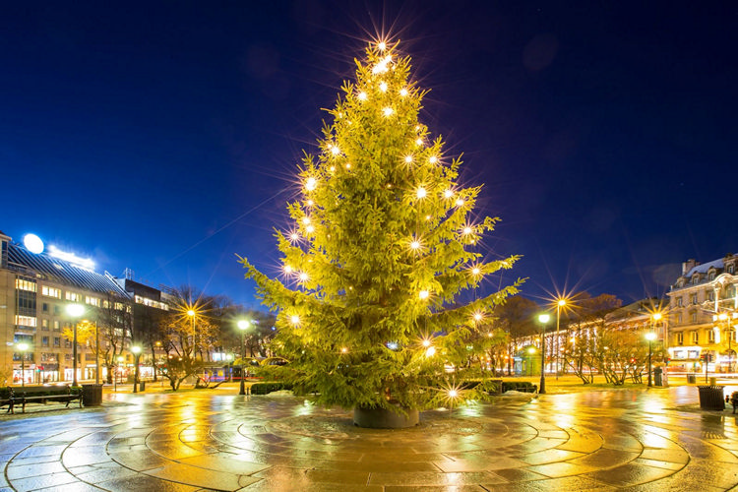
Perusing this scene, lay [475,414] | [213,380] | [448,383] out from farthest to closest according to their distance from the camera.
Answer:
[213,380]
[475,414]
[448,383]

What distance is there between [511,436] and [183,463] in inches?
308

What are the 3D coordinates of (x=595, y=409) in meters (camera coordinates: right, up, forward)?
(9.19, -6.64, 19.89)

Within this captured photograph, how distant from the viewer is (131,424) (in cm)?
1523

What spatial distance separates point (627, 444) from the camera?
11.6 m

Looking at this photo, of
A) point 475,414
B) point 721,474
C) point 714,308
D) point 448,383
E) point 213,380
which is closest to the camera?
point 721,474

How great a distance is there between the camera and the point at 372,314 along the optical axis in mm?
13664

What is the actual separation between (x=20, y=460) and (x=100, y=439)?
2431 mm

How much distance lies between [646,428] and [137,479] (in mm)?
13515

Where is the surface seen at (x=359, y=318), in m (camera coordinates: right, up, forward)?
(-0.27, -2.06, 14.01)

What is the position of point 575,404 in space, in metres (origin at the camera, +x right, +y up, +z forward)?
(9.21, -7.10, 21.95)

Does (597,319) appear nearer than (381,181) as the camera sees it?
No

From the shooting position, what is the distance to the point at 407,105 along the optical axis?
14.9 meters

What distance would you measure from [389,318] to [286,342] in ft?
9.53

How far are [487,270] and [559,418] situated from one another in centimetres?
636

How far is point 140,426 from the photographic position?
14680 millimetres

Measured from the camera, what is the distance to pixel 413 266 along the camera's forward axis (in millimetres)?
13305

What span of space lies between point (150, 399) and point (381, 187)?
19748mm

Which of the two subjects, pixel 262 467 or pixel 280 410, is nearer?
pixel 262 467

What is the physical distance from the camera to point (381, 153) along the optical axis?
14016 mm

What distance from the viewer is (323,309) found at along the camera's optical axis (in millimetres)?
13680

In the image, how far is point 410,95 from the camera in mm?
15141

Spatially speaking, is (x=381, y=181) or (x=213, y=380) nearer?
(x=381, y=181)
